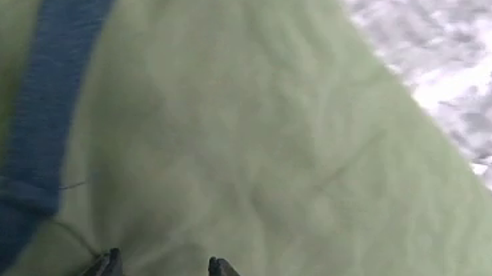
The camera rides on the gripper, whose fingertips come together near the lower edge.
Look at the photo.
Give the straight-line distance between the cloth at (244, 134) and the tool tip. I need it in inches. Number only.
1.9

